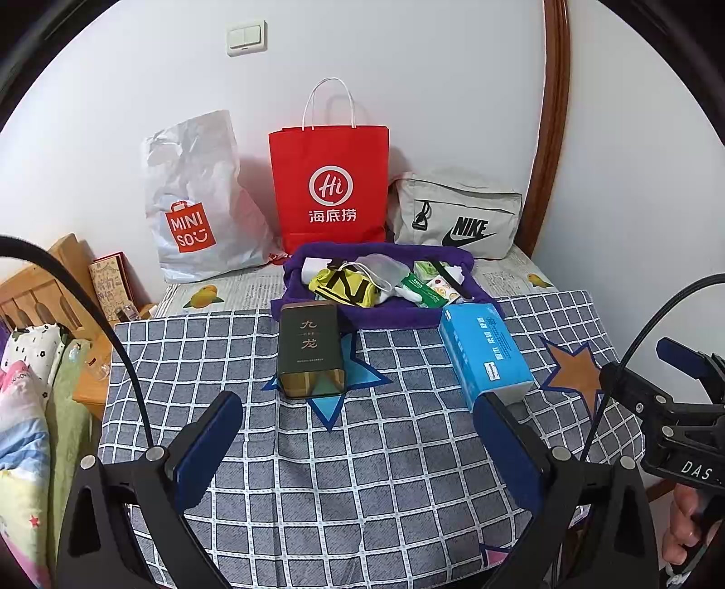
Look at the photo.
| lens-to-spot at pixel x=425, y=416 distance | 32.3 cm. |
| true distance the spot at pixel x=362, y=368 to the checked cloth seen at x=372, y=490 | 16.7 cm. |
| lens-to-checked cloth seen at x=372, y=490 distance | 25.8 cm. |
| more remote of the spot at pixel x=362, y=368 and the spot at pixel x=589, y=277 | The spot at pixel x=589, y=277. |
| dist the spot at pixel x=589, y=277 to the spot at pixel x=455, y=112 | 55.2 cm. |
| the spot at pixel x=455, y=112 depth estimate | 52.7 cm. |
